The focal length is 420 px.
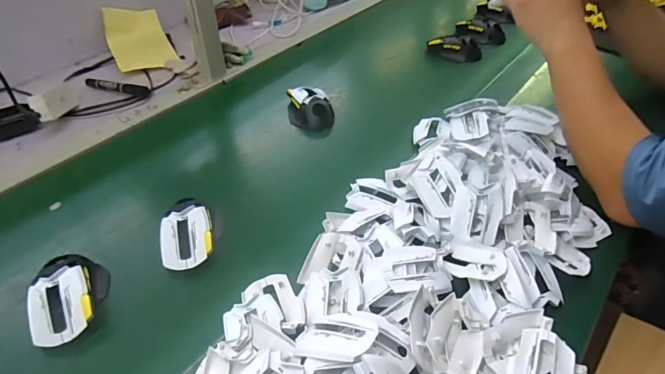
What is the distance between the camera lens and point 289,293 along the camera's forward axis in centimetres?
47.3

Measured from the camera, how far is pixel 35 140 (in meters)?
0.664

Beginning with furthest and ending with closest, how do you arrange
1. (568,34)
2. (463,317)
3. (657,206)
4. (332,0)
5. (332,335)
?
(332,0) → (568,34) → (657,206) → (463,317) → (332,335)

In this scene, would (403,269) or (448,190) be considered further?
(448,190)

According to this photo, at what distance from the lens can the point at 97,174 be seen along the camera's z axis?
24.87 inches

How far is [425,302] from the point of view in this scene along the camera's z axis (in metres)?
0.438

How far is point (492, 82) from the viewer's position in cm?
85.9

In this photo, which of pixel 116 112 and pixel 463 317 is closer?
pixel 463 317

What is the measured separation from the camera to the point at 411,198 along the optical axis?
574mm

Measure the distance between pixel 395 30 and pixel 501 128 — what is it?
153.3 cm

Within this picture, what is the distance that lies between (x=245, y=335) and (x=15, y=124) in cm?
55.1

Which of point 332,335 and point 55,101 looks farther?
point 55,101

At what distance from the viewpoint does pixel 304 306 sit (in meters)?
0.457

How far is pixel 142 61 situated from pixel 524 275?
0.763 metres

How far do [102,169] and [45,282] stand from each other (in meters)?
0.232

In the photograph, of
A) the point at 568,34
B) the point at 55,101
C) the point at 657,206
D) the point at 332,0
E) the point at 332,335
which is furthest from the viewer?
the point at 332,0

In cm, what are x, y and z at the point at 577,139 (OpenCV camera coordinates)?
(32.3, -6.3, 55.6)

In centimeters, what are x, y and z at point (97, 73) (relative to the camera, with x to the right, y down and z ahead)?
(-44.6, -21.6, 80.1)

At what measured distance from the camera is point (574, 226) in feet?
1.764

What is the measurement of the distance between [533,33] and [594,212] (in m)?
0.256

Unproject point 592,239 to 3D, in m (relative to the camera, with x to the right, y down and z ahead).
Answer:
(0.331, 0.067, 0.538)

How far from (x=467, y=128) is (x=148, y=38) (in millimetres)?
643

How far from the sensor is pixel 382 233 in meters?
0.504
